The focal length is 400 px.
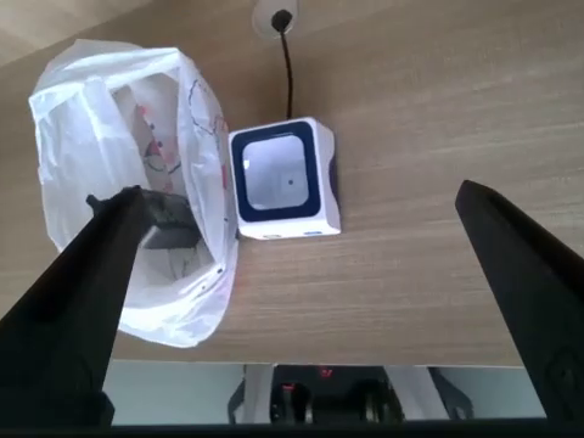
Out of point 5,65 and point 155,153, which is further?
point 5,65

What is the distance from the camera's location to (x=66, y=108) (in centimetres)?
43.7

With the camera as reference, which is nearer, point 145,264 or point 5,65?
point 145,264

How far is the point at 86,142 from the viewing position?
1.558ft

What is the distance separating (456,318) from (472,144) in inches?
6.44

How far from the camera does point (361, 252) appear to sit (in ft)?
1.345

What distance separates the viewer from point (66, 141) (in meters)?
0.465

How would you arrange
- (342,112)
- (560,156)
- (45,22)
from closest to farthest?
1. (560,156)
2. (342,112)
3. (45,22)

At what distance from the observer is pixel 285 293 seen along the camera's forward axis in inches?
17.08

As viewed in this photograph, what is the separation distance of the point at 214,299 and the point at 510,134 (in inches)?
13.18

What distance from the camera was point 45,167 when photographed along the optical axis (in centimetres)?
47.4

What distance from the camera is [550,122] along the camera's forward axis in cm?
36.5

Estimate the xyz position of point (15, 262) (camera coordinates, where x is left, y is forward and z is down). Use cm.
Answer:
(42.8, 58.6, 6.7)

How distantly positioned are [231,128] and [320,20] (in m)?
0.158

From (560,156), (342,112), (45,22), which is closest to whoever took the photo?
(560,156)

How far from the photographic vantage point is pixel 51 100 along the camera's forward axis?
1.381 feet

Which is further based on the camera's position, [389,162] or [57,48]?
[57,48]

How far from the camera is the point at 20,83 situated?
2.038 ft

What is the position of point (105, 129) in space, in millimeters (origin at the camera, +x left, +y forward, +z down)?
(230, 474, -110)

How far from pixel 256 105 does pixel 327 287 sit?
0.227 meters

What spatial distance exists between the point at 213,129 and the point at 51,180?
23.6 cm

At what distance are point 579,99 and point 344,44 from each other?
225 millimetres

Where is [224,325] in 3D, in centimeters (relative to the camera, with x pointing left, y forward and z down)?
(7.8, 45.4, 12.3)
